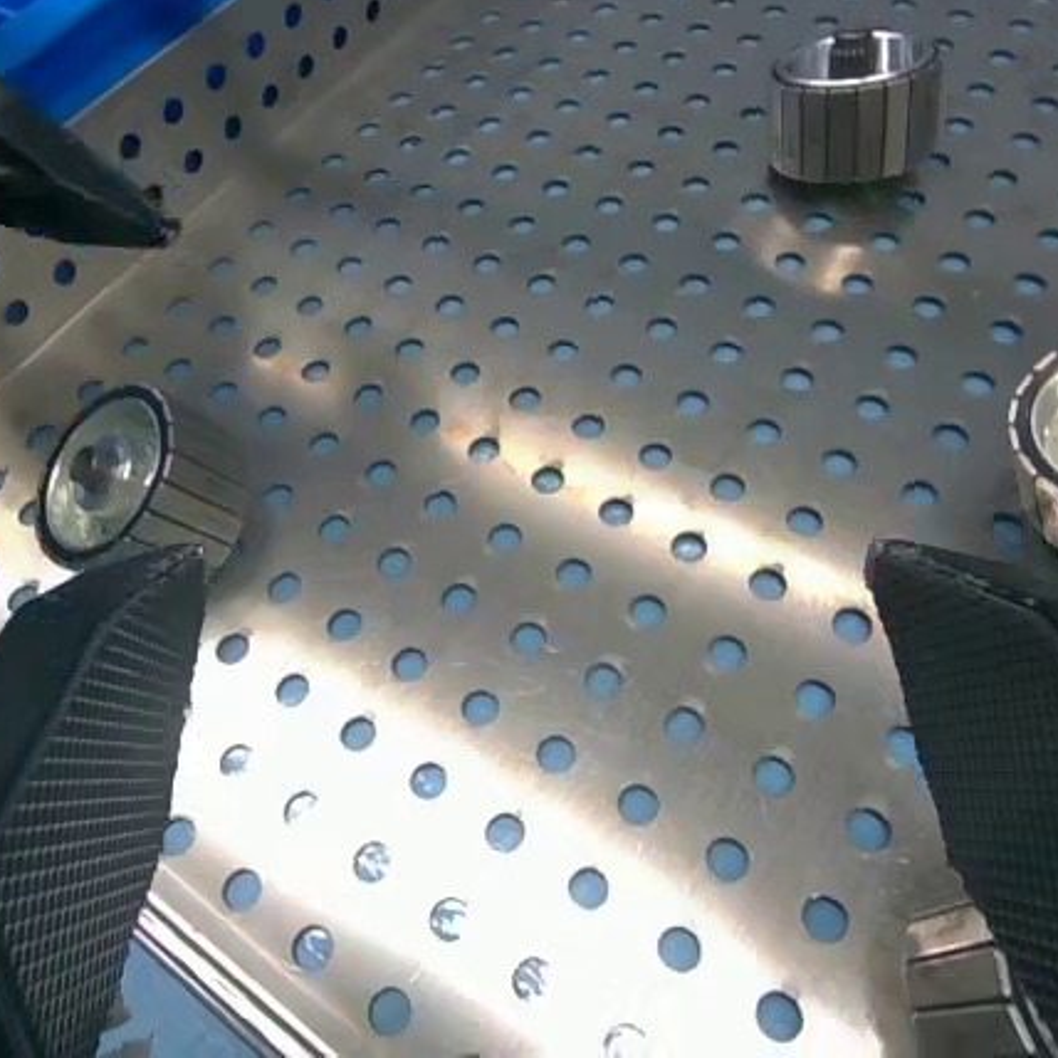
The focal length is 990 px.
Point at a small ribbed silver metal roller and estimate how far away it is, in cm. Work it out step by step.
Location: (854, 95)
Edge pixels: (772, 105), (940, 105)
Size in pixels = 940 - 772 = 168 px
True size: about 3.7 cm
Distance = focal length * true size / size in pixels = 990 * 3.7 / 168 = 21.8 cm
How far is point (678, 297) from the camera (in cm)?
23.0
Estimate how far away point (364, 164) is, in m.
0.275
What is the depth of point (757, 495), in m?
0.195
